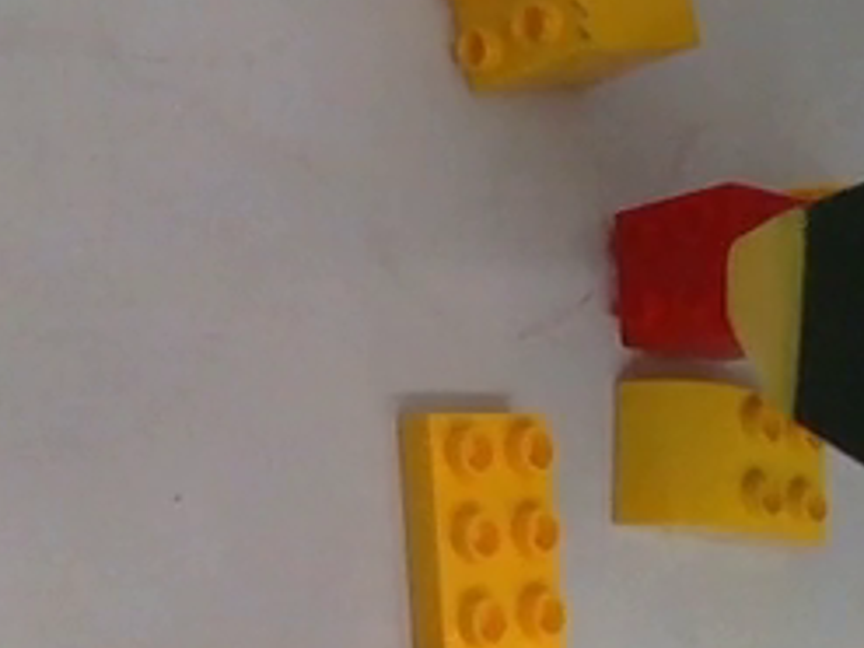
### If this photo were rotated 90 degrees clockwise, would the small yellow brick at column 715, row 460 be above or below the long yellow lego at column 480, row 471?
below

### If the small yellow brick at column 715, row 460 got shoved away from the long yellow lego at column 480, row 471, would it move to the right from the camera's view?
yes

